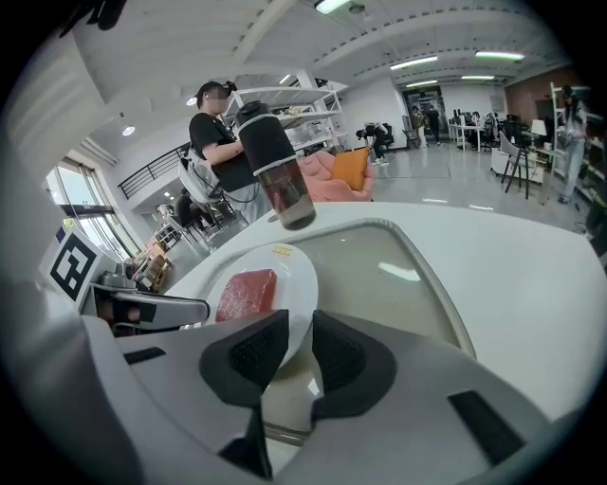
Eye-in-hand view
Prompt: Let me know the depth of the meat seen at 248,294. Reply in plain English.
Response: The meat seen at 248,294 appears at a camera distance of 0.13 metres.

Prompt: Out of the point at 395,130 and the point at 196,215, which is closer in? Reply in plain English.
Response: Between the point at 395,130 and the point at 196,215, the one closer to the camera is the point at 196,215.

Prompt: Depth reading at the point at 354,351? Reply in plain English.
Response: The picture puts the point at 354,351 at a depth of 0.06 metres.

